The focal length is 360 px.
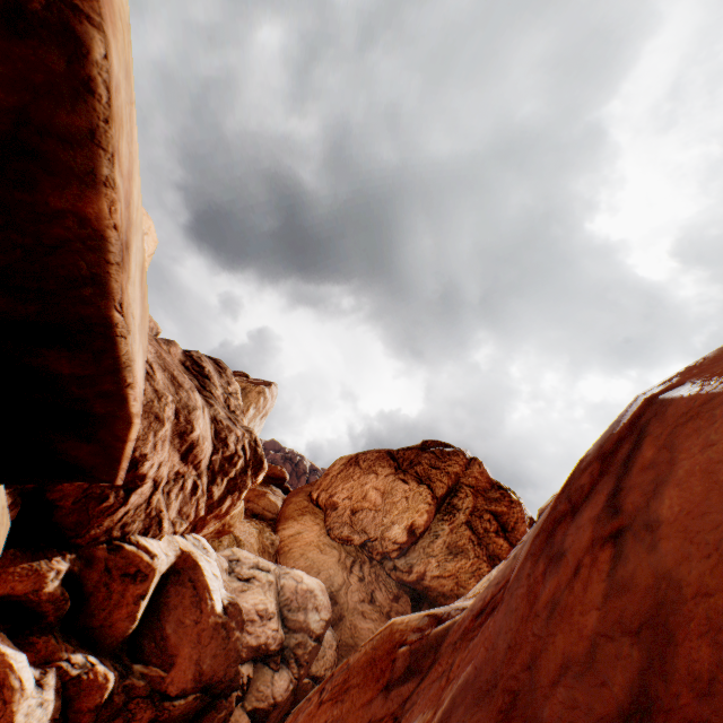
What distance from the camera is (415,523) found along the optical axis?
1237 inches

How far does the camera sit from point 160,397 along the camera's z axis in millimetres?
16844

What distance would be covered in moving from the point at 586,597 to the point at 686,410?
151 centimetres

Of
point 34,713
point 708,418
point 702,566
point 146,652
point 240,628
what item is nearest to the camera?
point 702,566

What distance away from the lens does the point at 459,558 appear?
3061 cm

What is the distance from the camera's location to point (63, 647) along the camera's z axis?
38.1ft

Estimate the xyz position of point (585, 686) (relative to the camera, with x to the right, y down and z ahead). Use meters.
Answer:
(1.27, 1.84, 2.04)

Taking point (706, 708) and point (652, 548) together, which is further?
point (652, 548)

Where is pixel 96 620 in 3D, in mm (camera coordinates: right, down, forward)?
(-9572, 9368, 13062)

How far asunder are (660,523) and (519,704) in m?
1.59

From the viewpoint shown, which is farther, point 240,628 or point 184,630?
point 240,628

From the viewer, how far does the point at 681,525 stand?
2.04 metres

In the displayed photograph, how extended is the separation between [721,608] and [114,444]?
2.80m

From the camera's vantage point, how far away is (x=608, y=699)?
74.2 inches

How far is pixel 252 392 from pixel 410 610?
2708 cm

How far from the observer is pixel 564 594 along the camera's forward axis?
2.83 meters

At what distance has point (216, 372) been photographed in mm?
25703

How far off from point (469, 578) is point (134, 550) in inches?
1014

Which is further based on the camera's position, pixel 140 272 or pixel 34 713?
pixel 34 713

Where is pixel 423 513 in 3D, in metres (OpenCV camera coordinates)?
(5.28, 13.04, 31.02)

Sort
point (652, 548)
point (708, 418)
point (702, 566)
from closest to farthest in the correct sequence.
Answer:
point (702, 566)
point (652, 548)
point (708, 418)

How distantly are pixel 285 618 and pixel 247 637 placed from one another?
351 cm

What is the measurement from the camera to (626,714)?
175cm
